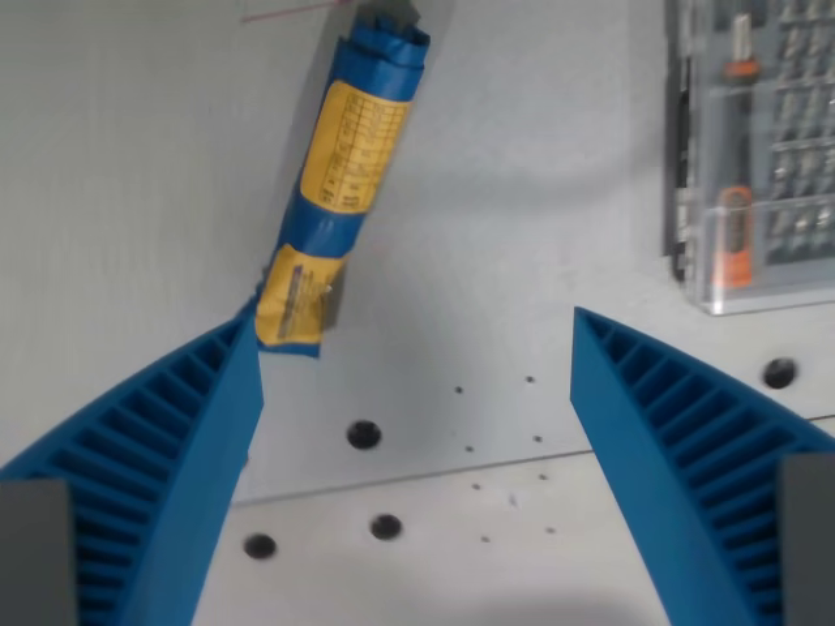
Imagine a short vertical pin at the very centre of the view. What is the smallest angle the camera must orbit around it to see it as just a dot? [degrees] 26°
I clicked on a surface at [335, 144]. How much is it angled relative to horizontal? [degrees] 25°
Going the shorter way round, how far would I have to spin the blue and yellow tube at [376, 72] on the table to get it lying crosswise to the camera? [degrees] 69°
